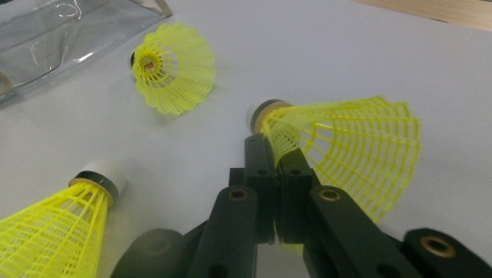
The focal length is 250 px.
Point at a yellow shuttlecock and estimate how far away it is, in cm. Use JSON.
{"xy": [173, 66], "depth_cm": 22.0}
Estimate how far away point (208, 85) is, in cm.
20.9
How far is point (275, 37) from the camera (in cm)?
24.9
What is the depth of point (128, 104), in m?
0.215
